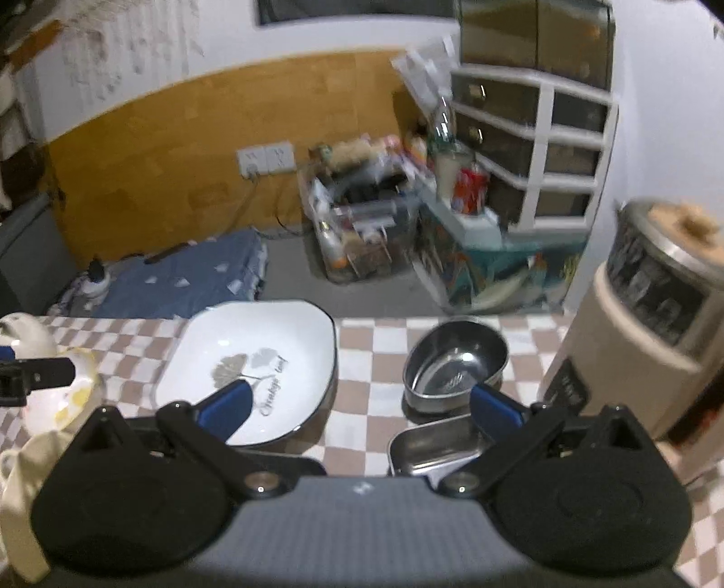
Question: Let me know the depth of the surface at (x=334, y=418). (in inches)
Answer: 12.9 inches

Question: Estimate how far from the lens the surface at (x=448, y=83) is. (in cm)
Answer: 64.9 centimeters

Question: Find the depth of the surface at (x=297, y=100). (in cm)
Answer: 83.9 centimeters

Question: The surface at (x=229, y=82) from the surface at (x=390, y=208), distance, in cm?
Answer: 64.0 centimeters

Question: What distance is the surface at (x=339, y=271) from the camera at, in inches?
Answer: 32.2 inches

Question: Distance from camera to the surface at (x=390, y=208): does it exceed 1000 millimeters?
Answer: no

